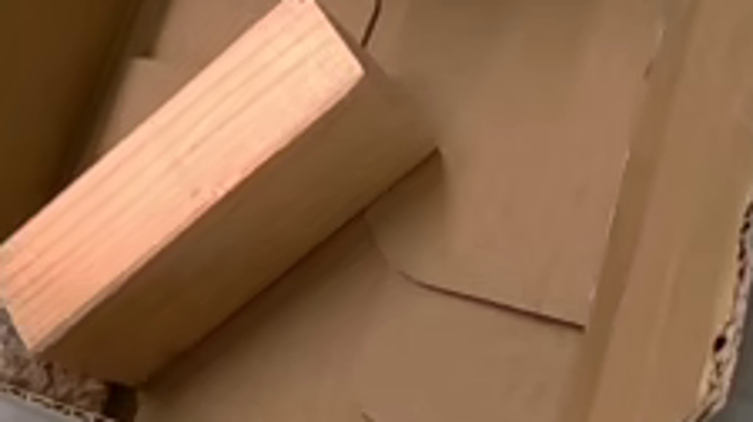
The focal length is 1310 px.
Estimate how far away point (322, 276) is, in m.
0.400
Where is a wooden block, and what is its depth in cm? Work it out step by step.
Position in the image: (289, 132)
Endpoints: (31, 348), (368, 67)
Apparent size = √((368 − 31)² + (348 − 67)²) = 439 px
Actual size ≈ 12.2 cm
Distance from the camera = focal length × actual size ÷ apparent size = 1310 × 12.2 ÷ 439 = 36.4 cm
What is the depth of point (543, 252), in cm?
36.8
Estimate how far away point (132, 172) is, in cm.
36.4
